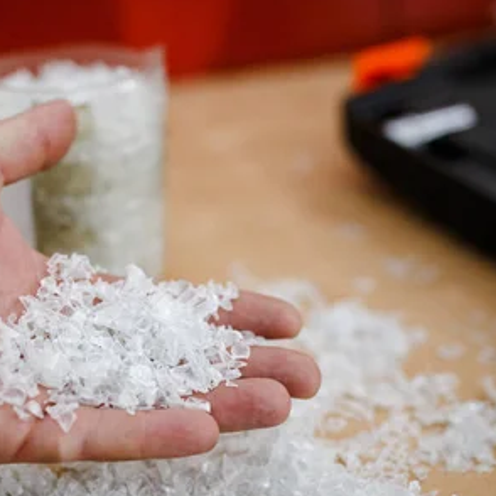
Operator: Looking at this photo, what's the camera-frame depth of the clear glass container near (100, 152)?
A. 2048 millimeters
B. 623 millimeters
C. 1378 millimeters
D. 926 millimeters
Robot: B
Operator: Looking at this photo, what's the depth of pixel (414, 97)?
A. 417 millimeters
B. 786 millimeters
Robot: B
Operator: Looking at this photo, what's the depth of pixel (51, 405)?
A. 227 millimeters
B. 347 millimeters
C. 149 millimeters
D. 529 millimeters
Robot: D
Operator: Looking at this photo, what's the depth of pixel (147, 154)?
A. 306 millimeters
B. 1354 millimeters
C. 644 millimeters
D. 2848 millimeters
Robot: C
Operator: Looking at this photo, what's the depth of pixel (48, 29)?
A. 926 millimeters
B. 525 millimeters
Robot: A
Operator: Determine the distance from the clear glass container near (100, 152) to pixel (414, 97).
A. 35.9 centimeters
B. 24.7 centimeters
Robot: B
